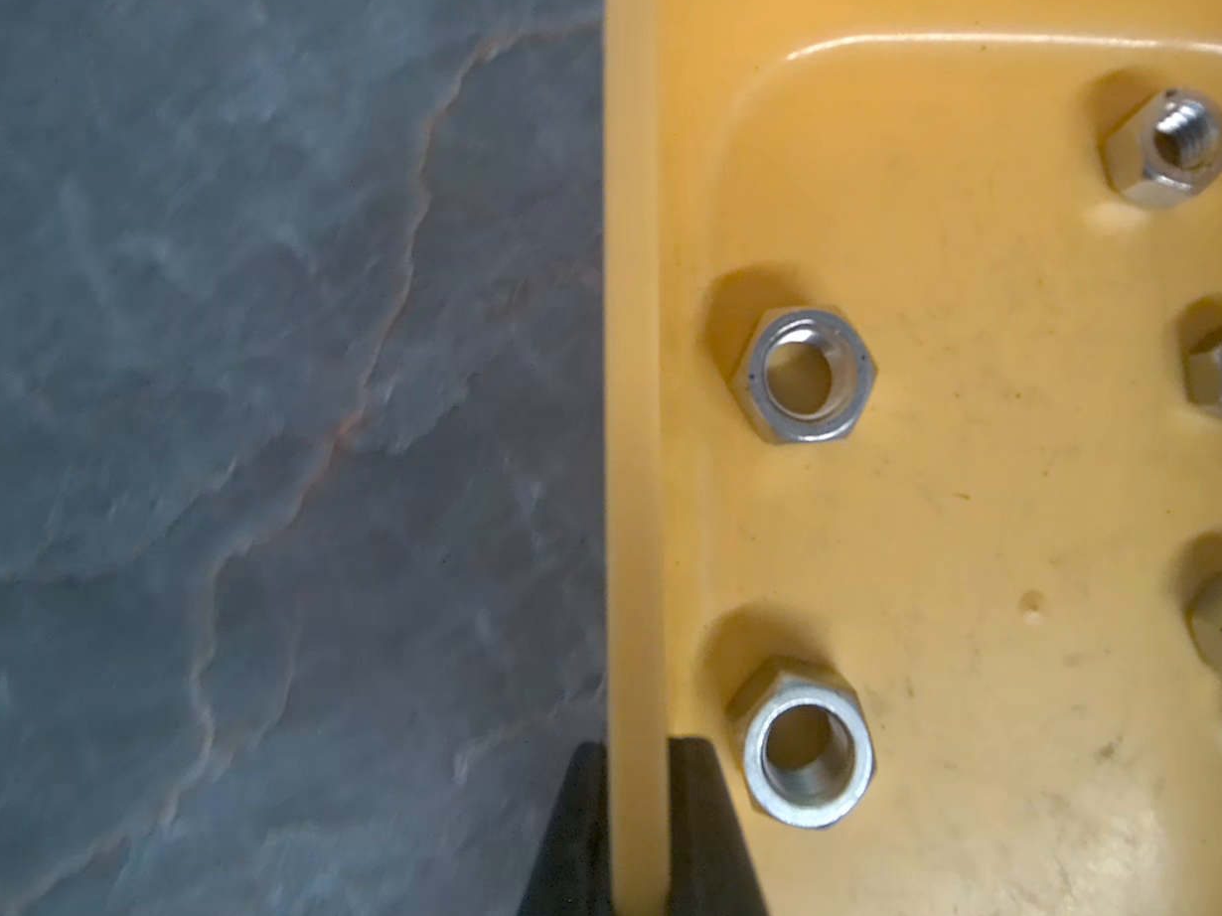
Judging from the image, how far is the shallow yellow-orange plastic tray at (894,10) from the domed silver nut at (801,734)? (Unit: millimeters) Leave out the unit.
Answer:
133
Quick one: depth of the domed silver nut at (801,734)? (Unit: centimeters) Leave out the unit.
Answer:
12.2
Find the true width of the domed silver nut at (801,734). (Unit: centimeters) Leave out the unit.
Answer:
2.3
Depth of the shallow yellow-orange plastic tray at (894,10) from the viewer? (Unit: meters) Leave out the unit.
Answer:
0.133
